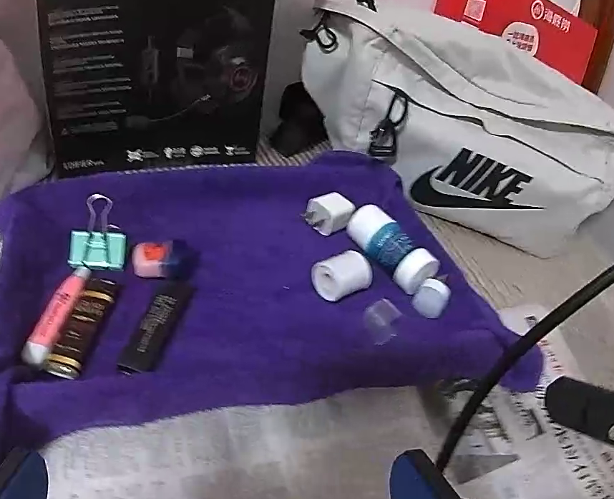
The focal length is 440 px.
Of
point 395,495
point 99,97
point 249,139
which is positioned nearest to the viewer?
point 395,495

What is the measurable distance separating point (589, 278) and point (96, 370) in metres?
0.529

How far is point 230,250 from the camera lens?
1.120ft

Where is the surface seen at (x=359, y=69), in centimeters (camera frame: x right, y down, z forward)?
(5.4, -16.8, 38.5)

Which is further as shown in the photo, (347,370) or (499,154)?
(499,154)

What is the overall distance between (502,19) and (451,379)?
0.418 meters

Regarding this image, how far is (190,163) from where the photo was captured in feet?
1.446

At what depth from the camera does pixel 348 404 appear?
10.25 inches

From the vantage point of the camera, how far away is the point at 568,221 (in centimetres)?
42.1

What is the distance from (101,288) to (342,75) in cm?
30.1

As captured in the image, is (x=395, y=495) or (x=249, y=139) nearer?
(x=395, y=495)

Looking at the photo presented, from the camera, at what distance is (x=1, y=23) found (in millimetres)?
295

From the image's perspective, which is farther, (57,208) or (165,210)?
(165,210)

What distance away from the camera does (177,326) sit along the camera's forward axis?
0.273m

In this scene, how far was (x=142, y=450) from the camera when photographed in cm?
20.7

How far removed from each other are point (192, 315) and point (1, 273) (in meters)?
0.135

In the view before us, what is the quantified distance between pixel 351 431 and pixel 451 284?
14.6 cm

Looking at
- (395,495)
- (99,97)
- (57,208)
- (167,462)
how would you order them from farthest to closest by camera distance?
1. (99,97)
2. (57,208)
3. (167,462)
4. (395,495)

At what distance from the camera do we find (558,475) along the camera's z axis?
0.243 m

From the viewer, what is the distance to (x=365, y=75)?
0.384 m

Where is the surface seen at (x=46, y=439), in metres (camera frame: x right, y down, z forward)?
(-0.141, 0.102, 0.192)

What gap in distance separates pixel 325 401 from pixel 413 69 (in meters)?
0.307

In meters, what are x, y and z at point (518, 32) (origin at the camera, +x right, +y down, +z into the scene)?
(0.272, -0.276, 0.454)
